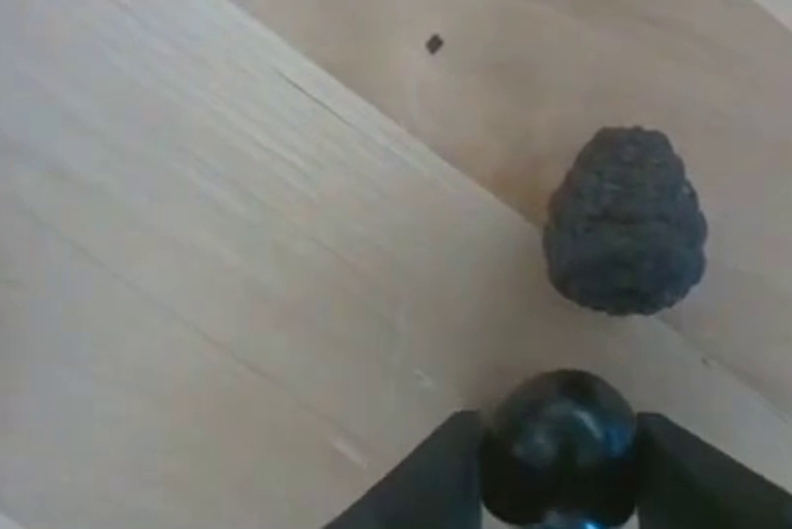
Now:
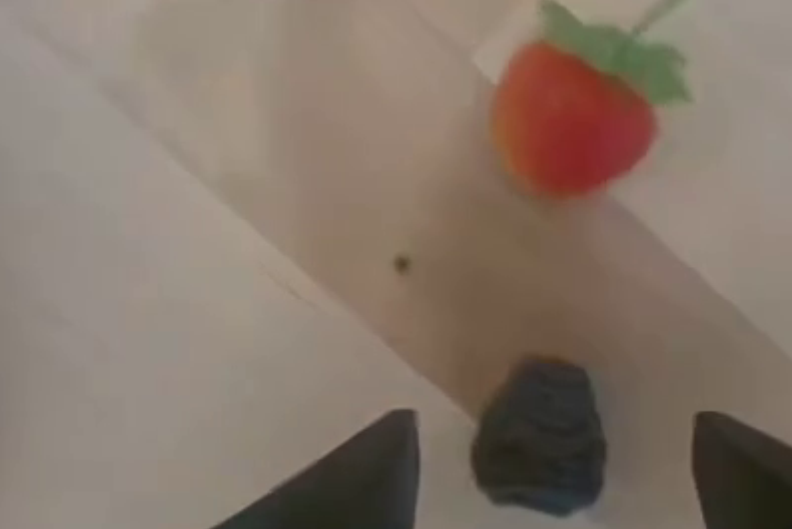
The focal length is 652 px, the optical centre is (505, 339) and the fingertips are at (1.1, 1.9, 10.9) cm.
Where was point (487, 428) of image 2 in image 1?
[563, 211]
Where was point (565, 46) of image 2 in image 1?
out of view
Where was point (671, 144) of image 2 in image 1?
out of view
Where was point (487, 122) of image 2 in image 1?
out of view
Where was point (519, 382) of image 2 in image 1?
[596, 151]
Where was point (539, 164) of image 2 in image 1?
out of view
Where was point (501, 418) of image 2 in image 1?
[584, 188]
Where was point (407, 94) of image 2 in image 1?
out of view
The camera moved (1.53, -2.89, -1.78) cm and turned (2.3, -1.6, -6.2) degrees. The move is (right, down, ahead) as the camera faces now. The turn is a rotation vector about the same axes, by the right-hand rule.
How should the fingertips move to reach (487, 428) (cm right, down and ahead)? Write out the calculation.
Match in image 1: (563, 211)
Lens distortion: small
With the camera's turn undone = (563, 211) rotated by (-2.3, 1.6, 6.2) degrees = (593, 246)
Disparity in y = 246 - 428 = -182 px
Pixels from centre = 246 - 339 = -93 px
Depth = (focal length · move down - pixels from centre · move ahead) / disparity = (652 · (-2.89) - (-93) · (-1.78)) / (-182) = (-1884.28 - 165.54) / (-182) = -2049.82 / (-182) = 11.3 cm
Right of the camera = (x - centre x) · depth / focal length = (487 - 505) · 11.3 / 652 = -0.3 cm
Down from the camera = (y - centre y) · depth / focal length = (428 - 339) · 11.3 / 652 = 1.5 cm
Offset = (right, down, depth) - fingertips = (-0.3, 1.5, 11.3) - (1.1, 1.9, 10.9) = (-1.4, -0.4, 0.4) cm
Is that point where the fingertips would close? yes
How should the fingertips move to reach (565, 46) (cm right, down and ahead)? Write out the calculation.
Match in image 1: out of view, so can't triangulate
Depth by eye ≈ 10.1 cm
Right of the camera = (x - centre x) · depth / focal length = (565 - 505) · 10.1 / 652 = 0.9 cm
Down from the camera = (y - centre y) · depth / focal length = (46 - 339) · 10.1 / 652 = -4.5 cm
Offset = (right, down, depth) - fingertips = (0.9, -4.5, 10.1) - (1.1, 1.9, 10.9) = (-0.2, -6.4, -0.8) cm
Is that point where the fingertips would close? no
